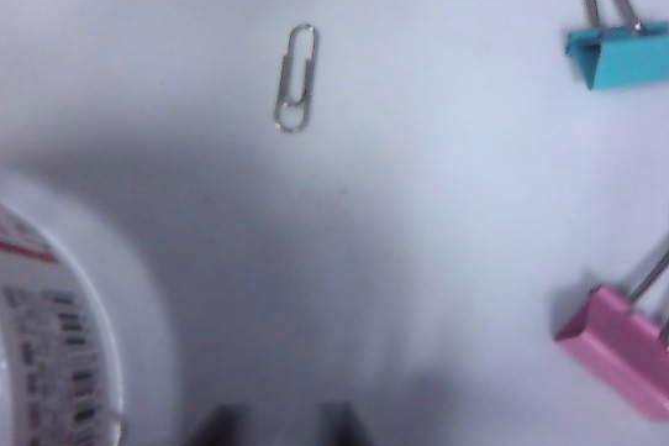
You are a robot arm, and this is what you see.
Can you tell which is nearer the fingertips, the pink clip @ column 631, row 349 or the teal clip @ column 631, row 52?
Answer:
the pink clip
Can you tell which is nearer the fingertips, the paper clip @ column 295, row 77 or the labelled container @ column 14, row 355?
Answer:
the labelled container
